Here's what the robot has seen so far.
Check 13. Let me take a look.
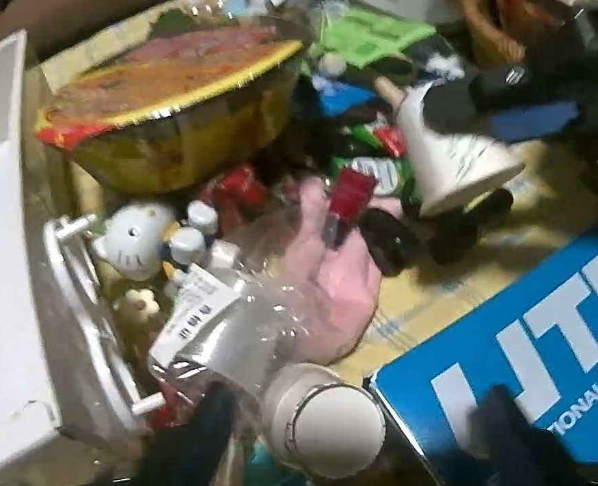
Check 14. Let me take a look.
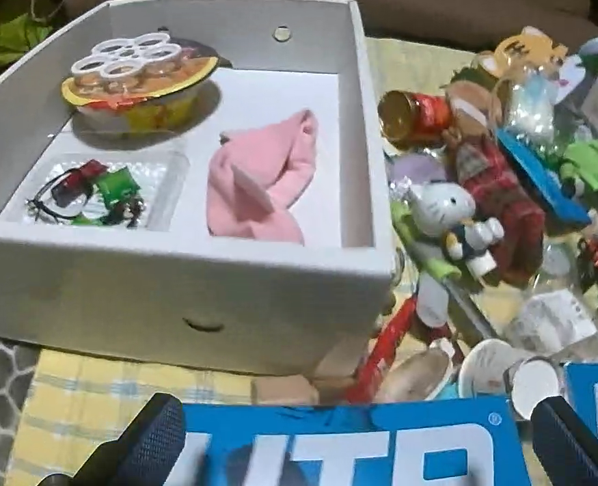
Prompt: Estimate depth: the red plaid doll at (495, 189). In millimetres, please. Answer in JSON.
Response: {"value_mm": 279}

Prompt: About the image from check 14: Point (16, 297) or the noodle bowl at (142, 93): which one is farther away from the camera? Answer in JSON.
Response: {"value": "noodle bowl at (142, 93)"}

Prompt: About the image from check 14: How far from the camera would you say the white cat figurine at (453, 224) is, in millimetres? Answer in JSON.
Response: {"value_mm": 265}

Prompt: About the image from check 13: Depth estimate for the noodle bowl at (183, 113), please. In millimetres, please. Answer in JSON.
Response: {"value_mm": 166}

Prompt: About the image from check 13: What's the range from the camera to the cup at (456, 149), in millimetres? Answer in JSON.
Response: {"value_mm": 153}

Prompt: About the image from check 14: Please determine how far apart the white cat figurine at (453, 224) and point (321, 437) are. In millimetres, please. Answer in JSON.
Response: {"value_mm": 169}

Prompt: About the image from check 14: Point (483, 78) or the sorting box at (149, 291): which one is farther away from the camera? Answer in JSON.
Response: {"value": "point (483, 78)"}

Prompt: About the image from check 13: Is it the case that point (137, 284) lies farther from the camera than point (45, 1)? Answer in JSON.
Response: {"value": false}

